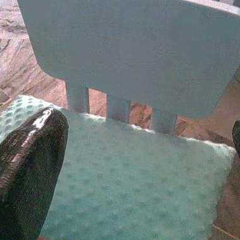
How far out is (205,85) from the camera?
0.395 metres

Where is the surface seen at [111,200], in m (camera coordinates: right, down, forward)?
(-0.011, 0.112, 0.367)

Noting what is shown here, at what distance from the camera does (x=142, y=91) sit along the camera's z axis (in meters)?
0.455

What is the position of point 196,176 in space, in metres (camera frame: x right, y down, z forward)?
(0.114, 0.084, 0.383)

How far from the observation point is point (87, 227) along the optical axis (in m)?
0.359

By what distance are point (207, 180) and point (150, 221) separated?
0.348 feet

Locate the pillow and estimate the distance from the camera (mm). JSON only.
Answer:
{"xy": [131, 200], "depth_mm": 364}

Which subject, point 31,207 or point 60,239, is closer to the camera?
point 31,207

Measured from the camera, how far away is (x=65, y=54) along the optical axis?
47.0 centimetres

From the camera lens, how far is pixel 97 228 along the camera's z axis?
35.5cm

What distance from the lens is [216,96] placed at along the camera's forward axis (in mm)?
401

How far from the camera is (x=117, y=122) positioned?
1.573ft

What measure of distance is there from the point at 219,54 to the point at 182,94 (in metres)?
0.094

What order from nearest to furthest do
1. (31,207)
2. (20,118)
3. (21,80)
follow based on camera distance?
(31,207), (20,118), (21,80)

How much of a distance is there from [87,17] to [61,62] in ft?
0.380

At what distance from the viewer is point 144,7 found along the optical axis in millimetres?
354

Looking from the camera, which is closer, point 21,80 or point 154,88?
point 154,88

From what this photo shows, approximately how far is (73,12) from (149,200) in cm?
30.7
